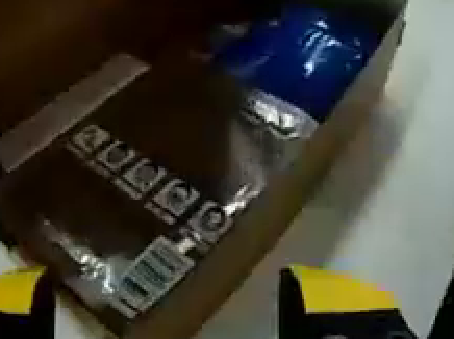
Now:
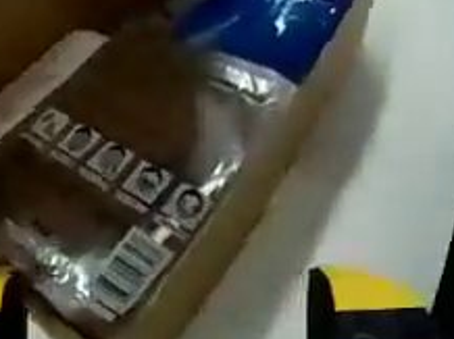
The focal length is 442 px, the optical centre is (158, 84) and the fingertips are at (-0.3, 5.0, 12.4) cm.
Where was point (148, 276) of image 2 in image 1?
[169, 280]
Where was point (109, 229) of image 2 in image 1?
[136, 236]
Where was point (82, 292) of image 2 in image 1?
[107, 289]
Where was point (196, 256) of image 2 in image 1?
[214, 267]
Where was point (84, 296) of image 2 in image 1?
[109, 293]
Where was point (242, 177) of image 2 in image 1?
[262, 201]
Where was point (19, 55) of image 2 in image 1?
[67, 73]
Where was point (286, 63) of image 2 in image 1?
[310, 102]
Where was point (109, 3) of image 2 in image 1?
[153, 33]
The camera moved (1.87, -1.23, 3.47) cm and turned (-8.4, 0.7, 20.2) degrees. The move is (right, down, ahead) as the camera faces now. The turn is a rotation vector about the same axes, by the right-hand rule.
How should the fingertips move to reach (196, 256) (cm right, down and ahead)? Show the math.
Match in image 1: (214, 267)
Lens distortion: too large to triangulate
Estimated depth ≈ 18.1 cm
Right of the camera ≈ 1.6 cm
Down from the camera ≈ 7.5 cm
Offset = (right, down, depth) − fingertips = (1.6, 7.5, 18.1) − (-0.3, 5.0, 12.4) = (1.9, 2.5, 5.7) cm
Would the fingertips close on that exact spot? no
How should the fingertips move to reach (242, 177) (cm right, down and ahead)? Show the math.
Match in image 1: (262, 201)
Lens distortion: too large to triangulate
Estimated depth ≈ 19.6 cm
Right of the camera = (x − centre x) × depth ÷ focal length = (242 − 158) × 19.6 ÷ 442 = 3.7 cm
Down from the camera = (y − centre y) × depth ÷ focal length = (177 − 84) × 19.6 ÷ 442 = 4.1 cm
Offset = (right, down, depth) − fingertips = (3.7, 4.1, 19.6) − (-0.3, 5.0, 12.4) = (4.0, -0.9, 7.2) cm
Would the fingertips close on that exact spot? no
